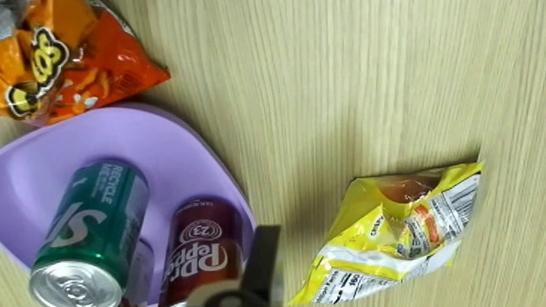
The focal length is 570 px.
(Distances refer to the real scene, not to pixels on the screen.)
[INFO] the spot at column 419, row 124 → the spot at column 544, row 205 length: 6 inches.
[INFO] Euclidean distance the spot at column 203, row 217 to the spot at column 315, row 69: 6 inches.
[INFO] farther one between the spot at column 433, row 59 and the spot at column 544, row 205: The spot at column 544, row 205.
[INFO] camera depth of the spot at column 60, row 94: 14 inches.
